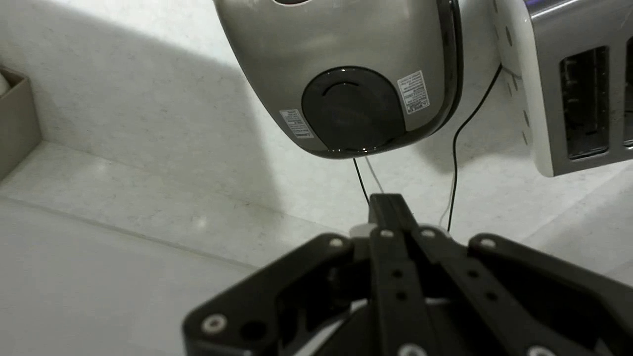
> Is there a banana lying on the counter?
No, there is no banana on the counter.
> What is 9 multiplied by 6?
9 multiplied by 6 is 54.
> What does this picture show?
A black gripper points toward a pale countertop holding a rounded grey appliance, with a toaster-like appliance with dark slots at the right and cords running between them.
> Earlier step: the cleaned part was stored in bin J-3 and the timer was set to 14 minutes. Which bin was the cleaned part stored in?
The cleaned part was stored in bin J-3.
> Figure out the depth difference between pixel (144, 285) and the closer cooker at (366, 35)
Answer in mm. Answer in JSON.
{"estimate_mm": 355}
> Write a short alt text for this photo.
Kitchen appliances seen from a gripper camera
